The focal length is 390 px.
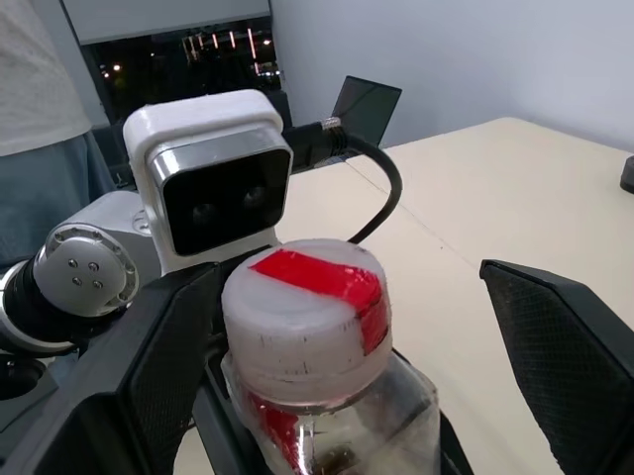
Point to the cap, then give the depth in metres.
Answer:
[302, 313], 0.072 metres

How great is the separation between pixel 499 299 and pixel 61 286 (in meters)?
0.206

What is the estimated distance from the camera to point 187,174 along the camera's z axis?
0.106 meters

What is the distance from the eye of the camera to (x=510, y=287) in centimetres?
9.0

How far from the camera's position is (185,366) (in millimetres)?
75

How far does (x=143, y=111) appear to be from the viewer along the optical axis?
10.8 cm

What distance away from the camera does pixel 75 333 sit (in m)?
0.231

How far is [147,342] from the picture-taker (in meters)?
0.064

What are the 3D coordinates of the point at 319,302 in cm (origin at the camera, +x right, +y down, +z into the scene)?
(0.2, 1.2, 7.4)

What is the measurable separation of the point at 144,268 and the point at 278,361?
0.492 feet

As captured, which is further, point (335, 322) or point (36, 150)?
point (36, 150)

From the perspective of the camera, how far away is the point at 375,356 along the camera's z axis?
78 mm

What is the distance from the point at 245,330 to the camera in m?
0.075

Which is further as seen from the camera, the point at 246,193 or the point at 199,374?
the point at 246,193

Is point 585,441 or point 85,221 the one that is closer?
point 585,441

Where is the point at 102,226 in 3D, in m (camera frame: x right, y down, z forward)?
(-0.100, -0.007, 0.192)

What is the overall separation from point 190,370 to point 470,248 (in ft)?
1.344

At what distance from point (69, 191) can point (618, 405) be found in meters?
0.875
